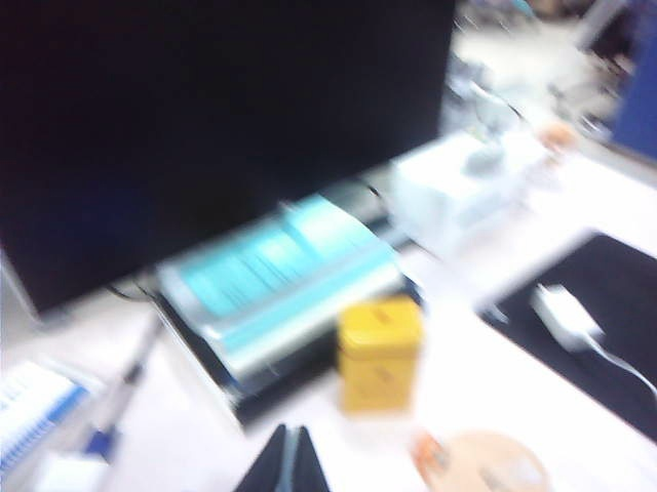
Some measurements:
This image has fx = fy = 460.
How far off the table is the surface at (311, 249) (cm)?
9.9 cm
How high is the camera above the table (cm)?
48.3 cm
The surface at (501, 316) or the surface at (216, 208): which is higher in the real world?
the surface at (216, 208)
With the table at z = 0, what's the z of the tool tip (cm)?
39.5 cm
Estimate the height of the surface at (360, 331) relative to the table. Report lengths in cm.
13.2 cm
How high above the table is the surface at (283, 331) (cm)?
7.1 cm
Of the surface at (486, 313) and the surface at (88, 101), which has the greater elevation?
the surface at (88, 101)
